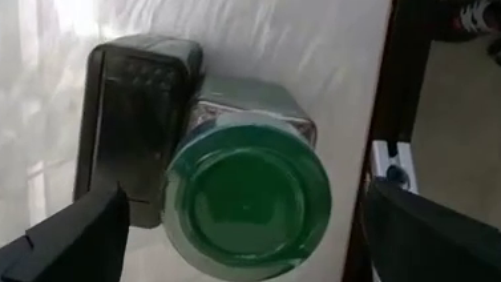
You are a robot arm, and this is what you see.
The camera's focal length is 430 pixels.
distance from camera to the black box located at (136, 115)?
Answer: 5.5 inches
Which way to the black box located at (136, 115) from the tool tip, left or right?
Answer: Left
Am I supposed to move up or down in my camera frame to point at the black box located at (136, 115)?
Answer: Up
